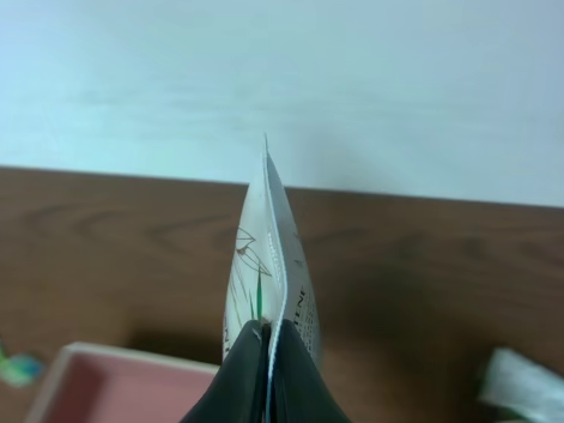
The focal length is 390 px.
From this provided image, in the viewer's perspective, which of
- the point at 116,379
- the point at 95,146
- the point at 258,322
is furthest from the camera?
the point at 95,146

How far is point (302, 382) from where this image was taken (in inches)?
2.61

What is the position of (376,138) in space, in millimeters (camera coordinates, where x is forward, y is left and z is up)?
(490, -118, 91)

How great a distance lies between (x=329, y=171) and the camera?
1.795 feet

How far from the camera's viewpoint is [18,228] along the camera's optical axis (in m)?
0.543

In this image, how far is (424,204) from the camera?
56.4 cm

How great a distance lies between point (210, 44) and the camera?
415 millimetres

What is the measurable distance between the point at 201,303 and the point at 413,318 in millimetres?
251

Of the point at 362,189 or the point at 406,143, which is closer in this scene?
the point at 406,143

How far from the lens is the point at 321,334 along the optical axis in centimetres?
44.6

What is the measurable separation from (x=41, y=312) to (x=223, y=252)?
0.234m

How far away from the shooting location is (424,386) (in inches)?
16.19

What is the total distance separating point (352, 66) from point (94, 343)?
425mm

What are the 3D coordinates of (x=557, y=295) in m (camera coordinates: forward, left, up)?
(0.475, -0.329, -0.100)

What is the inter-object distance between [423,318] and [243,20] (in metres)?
0.383

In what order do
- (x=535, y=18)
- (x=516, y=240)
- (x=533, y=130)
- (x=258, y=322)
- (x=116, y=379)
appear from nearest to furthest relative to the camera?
(x=258, y=322)
(x=535, y=18)
(x=116, y=379)
(x=533, y=130)
(x=516, y=240)

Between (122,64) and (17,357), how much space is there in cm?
35.8

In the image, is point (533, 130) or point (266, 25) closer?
point (266, 25)

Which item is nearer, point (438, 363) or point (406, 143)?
point (438, 363)

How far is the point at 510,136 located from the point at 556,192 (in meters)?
0.131

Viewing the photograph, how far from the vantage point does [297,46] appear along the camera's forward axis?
406 mm

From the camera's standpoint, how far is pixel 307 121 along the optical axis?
1.580 feet

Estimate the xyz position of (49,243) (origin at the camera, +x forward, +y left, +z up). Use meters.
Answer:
(0.525, 0.323, -0.045)
